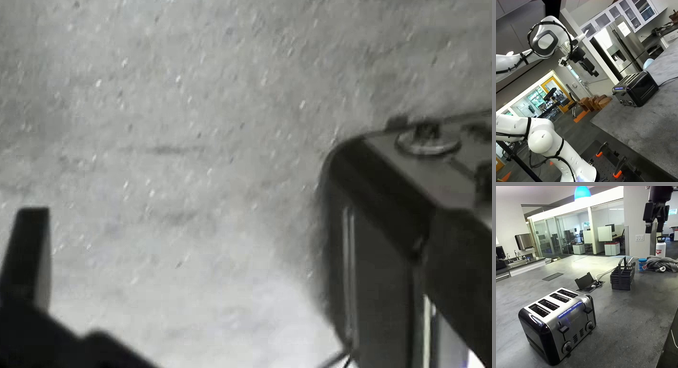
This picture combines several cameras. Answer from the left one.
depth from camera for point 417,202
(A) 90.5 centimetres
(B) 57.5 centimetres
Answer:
(B)
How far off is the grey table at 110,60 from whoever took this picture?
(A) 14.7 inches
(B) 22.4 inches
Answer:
(B)
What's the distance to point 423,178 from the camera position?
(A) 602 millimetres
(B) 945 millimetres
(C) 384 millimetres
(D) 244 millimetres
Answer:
(A)
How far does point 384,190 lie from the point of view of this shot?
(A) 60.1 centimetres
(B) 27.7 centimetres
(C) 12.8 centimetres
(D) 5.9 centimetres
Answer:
(A)
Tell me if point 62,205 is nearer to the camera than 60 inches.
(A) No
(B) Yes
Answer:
(B)
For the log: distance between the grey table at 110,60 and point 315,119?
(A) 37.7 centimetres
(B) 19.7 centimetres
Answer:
(B)
